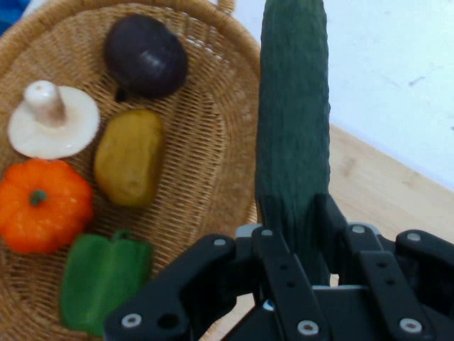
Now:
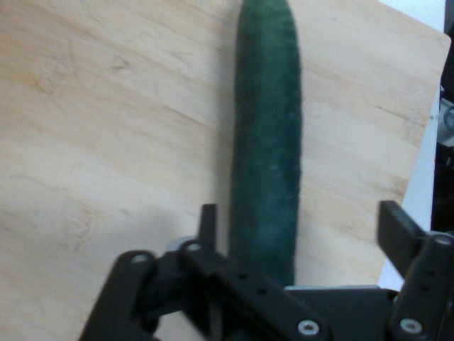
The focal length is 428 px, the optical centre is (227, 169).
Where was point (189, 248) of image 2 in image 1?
on the gripper
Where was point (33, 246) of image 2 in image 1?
out of view
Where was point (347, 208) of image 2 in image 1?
out of view
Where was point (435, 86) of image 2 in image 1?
out of view
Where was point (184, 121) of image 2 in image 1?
hidden
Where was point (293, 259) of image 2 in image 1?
out of view
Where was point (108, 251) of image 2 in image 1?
out of view
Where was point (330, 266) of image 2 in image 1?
out of view
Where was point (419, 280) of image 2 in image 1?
on the gripper
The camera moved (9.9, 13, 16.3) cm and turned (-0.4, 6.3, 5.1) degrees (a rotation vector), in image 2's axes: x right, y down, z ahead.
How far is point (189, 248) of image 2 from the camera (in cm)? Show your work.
Match in image 1: it moves with the camera, so can't triangulate
Depth ~ 14.1 cm
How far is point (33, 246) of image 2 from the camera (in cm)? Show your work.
Match in image 1: out of view, so can't triangulate
Depth ~ 22.4 cm
